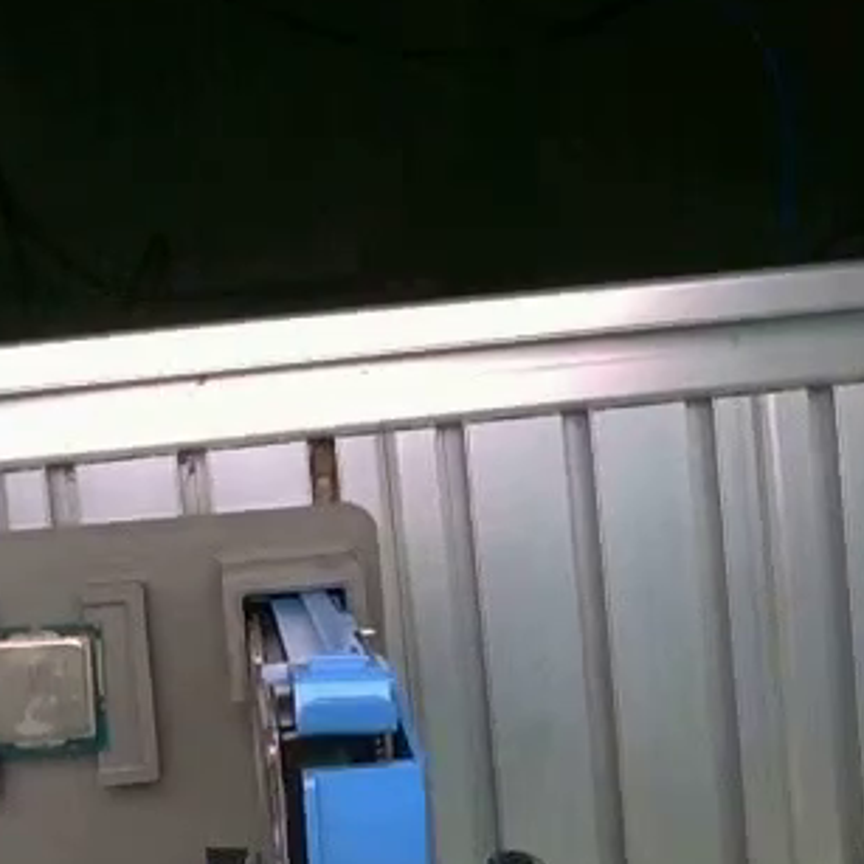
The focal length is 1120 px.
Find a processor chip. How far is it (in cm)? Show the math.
Location: (35, 676)
Endpoints: (35, 632), (43, 752)
Size in the image = √((43 - 35)² + (752 - 632)²) = 120 px
True size ≈ 3.6 cm
Distance from the camera = focal length · true size / size in the image = 1120 · 3.6 / 120 = 33.6 cm
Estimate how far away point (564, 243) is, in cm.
118.1
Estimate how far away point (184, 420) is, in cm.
34.2
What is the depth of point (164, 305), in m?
1.159
